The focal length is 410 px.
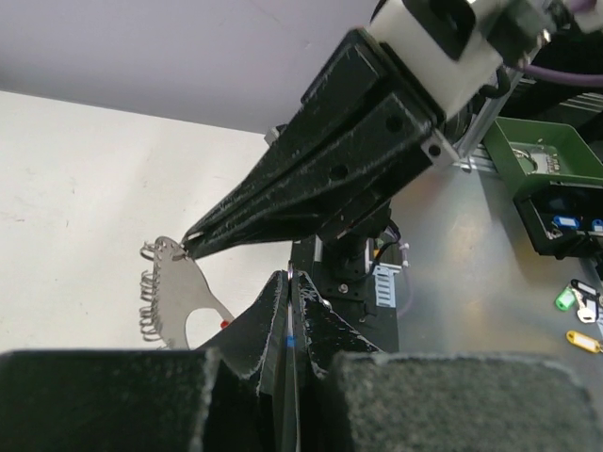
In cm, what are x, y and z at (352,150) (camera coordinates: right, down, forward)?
(2.3, -3.4, 18.6)

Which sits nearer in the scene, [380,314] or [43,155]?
[380,314]

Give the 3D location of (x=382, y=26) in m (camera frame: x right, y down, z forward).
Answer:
(0.036, -0.089, 0.183)

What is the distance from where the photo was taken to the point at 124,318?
0.53 meters

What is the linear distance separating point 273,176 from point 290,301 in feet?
0.31

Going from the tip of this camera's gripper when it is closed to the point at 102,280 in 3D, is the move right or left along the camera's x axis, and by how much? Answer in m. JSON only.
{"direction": "left", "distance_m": 0.275}

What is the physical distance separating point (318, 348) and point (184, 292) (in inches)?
5.76

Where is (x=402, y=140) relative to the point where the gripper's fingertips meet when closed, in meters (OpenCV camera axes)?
(0.047, -0.057, 0.028)

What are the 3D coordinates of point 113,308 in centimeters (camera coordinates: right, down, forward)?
(-25.2, 11.0, 54.0)

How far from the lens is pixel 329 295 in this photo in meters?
0.60

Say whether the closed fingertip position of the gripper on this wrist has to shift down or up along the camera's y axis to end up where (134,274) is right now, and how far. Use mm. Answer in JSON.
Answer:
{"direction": "down", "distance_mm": 49}

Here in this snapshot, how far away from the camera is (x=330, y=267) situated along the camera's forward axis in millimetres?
629

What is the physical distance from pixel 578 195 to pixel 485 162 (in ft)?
0.59

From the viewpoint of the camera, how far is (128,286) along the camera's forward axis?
563 millimetres

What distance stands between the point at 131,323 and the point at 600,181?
0.83 metres

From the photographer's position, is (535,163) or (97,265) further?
(535,163)

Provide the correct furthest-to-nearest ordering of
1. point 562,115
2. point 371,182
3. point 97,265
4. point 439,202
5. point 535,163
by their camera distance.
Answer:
point 562,115 → point 535,163 → point 439,202 → point 97,265 → point 371,182

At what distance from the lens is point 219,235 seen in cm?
19.1

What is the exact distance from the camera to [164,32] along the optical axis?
725 millimetres

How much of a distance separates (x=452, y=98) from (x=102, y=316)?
51.1 centimetres

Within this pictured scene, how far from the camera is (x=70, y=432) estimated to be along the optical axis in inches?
1.14

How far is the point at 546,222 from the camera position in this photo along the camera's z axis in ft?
2.49

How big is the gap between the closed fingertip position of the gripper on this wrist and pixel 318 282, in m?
0.47

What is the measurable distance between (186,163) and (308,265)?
29.1 cm

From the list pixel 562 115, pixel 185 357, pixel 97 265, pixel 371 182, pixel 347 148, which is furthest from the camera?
pixel 562 115

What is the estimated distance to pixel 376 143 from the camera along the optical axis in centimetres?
18.2

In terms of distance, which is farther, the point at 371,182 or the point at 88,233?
the point at 88,233
